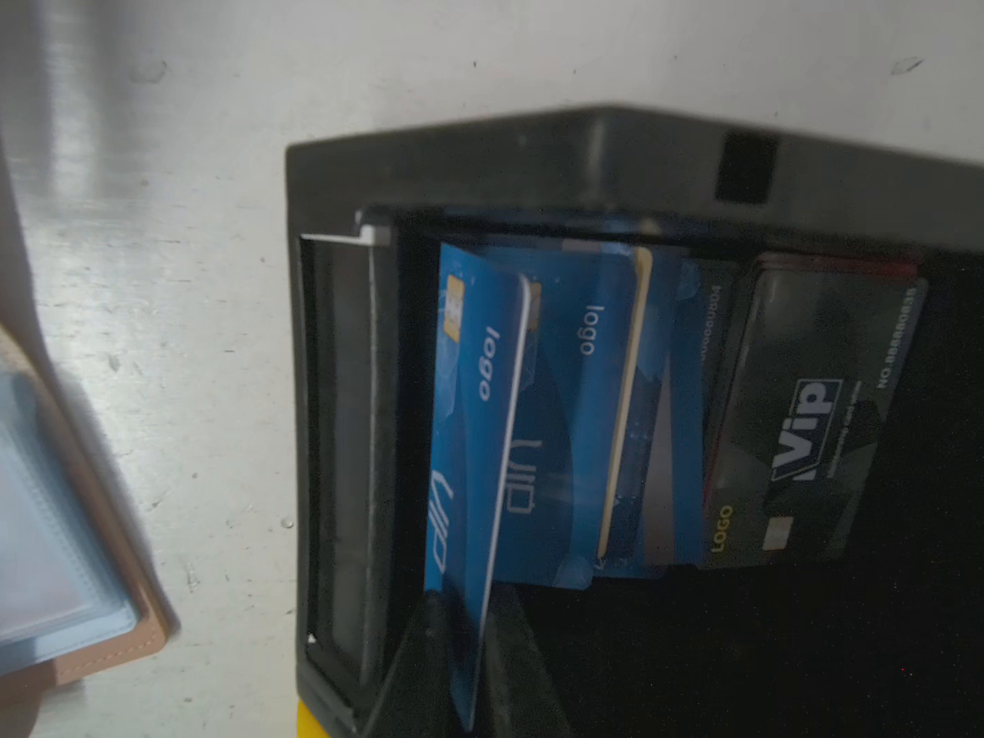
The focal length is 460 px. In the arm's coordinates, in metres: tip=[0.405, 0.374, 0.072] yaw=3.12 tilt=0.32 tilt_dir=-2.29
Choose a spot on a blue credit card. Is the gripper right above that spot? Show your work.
Blue credit card: pixel (471, 424)
Where the gripper would land: (453, 619)
Gap right in the image ≈ 0.000 m
Gap up in the image ≈ 0.042 m
Image right, in the arm's axes = (cos(yaw), sin(yaw)) = (cos(3.12), sin(3.12)) = (-1.000, 0.022)
Image up, in the arm's axes = (-sin(yaw), cos(yaw)) = (-0.022, -1.000)
Move = gap right * image right + gap up * image up = 0.000 * (-1.000, 0.022) + 0.042 * (-0.022, -1.000) = (-0.001, -0.042) m
Target = tip + move = (0.405, 0.374) + (-0.001, -0.042) = (0.404, 0.332) m
Distance to move = sqrt((-0.001)^2 + (-0.042)^2) = 0.042 m
Lined up (within 0.02 m)? 0.042 >= 0.02, so no
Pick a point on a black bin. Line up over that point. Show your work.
Black bin: pixel (530, 139)
Where the gripper would land: (453, 619)
Gap right in the image ≈ 0.001 m
Gap up in the image ≈ 0.081 m
Image right, in the arm's axes = (cos(yaw), sin(yaw)) = (cos(3.12), sin(3.12)) = (-1.000, 0.022)
Image up, in the arm's axes = (-sin(yaw), cos(yaw)) = (-0.022, -1.000)
Move = gap right * image right + gap up * image up = 0.001 * (-1.000, 0.022) + 0.081 * (-0.022, -1.000) = (-0.003, -0.081) m
Target = tip + move = (0.405, 0.374) + (-0.003, -0.081) = (0.402, 0.293) m
Distance to move = sqrt((-0.003)^2 + (-0.081)^2) = 0.081 m
Lined up before the move (within 0.02 m)? 0.081 >= 0.02, so no
